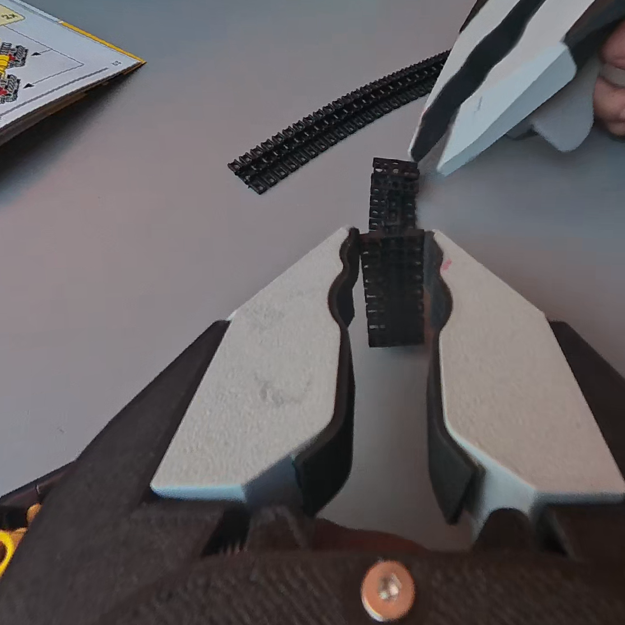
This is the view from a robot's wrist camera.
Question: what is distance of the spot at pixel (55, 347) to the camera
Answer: about 17.7 cm

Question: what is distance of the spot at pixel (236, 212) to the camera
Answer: about 20.0 cm

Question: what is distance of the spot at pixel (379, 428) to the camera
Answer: about 16.4 cm

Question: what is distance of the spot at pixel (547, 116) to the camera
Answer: about 17.1 cm

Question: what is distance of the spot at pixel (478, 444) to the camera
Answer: about 6.8 cm

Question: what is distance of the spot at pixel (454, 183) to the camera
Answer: about 20.9 cm

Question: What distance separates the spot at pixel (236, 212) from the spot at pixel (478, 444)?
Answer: about 15.7 cm

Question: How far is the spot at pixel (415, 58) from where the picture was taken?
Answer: about 24.5 cm

